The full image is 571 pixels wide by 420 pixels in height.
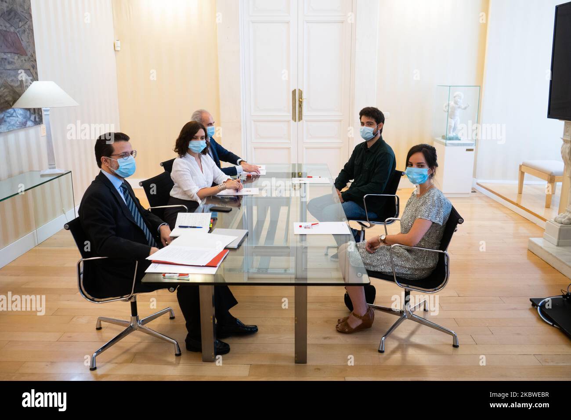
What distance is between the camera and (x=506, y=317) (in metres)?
3.62

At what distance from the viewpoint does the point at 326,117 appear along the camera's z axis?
725cm

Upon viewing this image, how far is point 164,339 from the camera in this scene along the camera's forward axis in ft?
10.3

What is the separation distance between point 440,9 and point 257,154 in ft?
10.2

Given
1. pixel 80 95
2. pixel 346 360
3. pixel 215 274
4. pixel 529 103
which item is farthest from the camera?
pixel 529 103

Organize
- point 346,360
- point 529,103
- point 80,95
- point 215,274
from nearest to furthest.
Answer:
point 215,274
point 346,360
point 80,95
point 529,103

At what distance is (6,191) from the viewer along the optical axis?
429 centimetres

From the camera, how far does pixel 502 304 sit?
3.83 m

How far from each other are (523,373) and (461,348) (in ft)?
1.26

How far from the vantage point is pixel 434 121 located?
7277 millimetres

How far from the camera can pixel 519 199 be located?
21.2 feet

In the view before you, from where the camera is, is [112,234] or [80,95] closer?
[112,234]

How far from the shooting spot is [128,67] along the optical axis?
7.21 m

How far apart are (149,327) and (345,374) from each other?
1364mm

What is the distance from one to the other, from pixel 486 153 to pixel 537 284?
3628mm

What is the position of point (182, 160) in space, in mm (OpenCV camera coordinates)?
(-777, -371, 3977)

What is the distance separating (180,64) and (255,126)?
1315 mm

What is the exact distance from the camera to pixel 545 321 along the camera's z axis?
11.6 ft

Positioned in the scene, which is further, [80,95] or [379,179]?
[80,95]

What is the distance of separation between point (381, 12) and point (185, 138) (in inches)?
167

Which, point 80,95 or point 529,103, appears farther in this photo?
point 529,103

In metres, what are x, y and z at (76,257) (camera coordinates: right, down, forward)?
(-1.90, 0.43, 4.82)

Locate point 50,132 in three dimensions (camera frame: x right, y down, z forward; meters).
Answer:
(-2.27, -0.75, 5.11)
